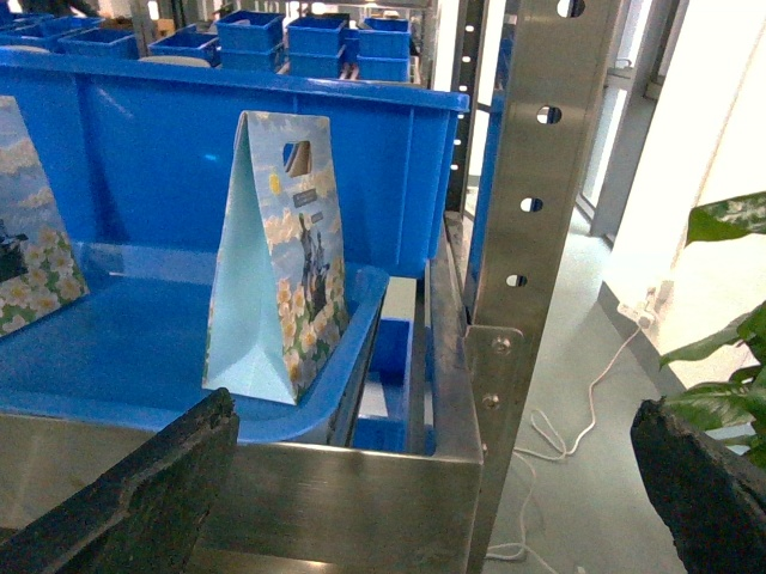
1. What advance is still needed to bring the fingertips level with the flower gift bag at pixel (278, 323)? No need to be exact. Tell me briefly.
14 centimetres more.
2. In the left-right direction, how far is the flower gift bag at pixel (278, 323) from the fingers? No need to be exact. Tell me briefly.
It's 7 centimetres to the left.
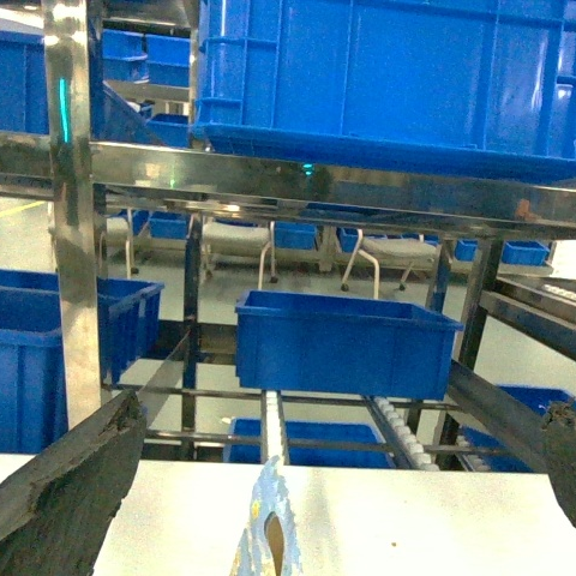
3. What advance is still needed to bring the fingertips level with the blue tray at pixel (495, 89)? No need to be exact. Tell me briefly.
42 centimetres more.
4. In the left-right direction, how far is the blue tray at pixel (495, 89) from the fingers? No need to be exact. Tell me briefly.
It's 17 centimetres to the right.
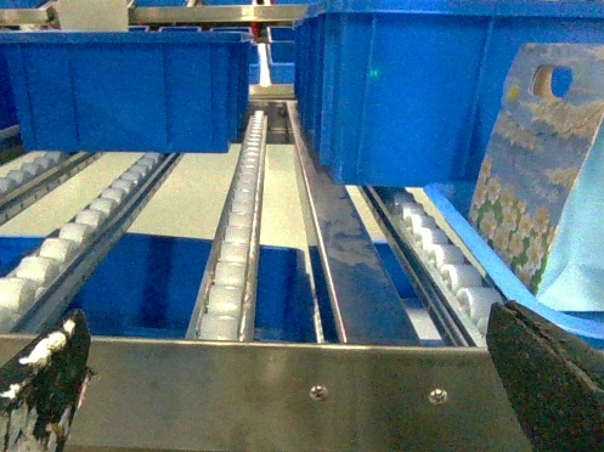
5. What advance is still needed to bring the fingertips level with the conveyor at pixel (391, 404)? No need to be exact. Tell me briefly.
8 centimetres more.
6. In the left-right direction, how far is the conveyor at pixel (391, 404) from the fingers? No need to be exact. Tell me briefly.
It's 6 centimetres to the right.
